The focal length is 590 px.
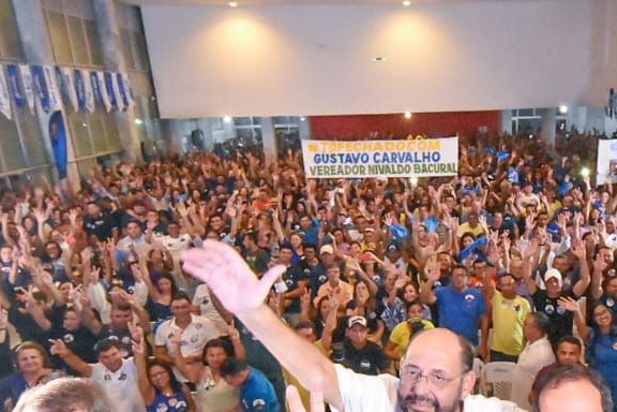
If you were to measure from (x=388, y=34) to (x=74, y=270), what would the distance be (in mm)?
14438

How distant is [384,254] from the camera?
24.3 ft

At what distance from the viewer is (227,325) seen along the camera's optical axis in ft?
17.3

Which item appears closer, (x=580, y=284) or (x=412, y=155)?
(x=580, y=284)

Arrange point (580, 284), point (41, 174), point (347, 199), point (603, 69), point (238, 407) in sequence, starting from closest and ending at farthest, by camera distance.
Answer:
point (238, 407)
point (580, 284)
point (347, 199)
point (41, 174)
point (603, 69)

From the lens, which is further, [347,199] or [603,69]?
[603,69]

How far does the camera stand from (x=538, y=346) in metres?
4.00

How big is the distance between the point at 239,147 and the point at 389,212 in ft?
43.2

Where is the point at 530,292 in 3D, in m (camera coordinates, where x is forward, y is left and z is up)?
(5.23, -2.08, -0.79)

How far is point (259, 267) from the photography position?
743 centimetres

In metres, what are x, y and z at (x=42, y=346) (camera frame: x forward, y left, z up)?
(5.29, 2.08, -1.17)

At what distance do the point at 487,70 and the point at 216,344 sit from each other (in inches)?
678

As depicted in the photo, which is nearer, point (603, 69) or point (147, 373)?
point (147, 373)

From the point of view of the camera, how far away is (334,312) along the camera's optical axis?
15.9 feet

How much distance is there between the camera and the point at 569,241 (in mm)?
6622

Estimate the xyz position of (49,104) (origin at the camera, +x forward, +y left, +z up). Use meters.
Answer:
(15.13, 5.40, 2.05)

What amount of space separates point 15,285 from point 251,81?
1425 cm

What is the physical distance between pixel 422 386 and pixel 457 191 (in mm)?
9898

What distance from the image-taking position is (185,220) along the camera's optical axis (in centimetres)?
954

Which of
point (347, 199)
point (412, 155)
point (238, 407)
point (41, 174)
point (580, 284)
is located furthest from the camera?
point (41, 174)

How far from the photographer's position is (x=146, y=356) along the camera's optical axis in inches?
192

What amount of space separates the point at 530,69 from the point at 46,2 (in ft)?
43.5

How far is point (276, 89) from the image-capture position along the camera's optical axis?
20248 millimetres
